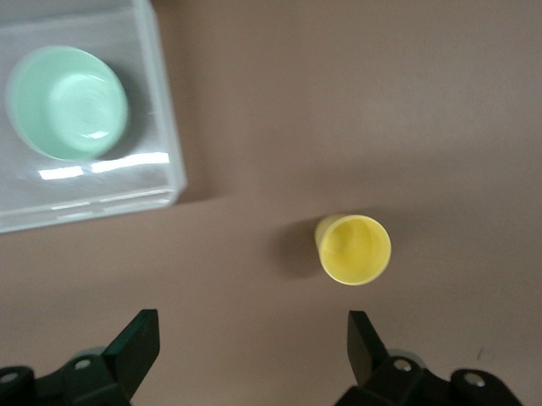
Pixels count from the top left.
Q: Work out how much the end effector should move sideways and vertically to point at the bowl at (66,103). Report lengths in centimetres.
A: 23.9cm to the left, 16.6cm up.
Q: How far do I shift left or right to line up with the cup at (352,241), in centimetres?
A: 11.2cm to the right.
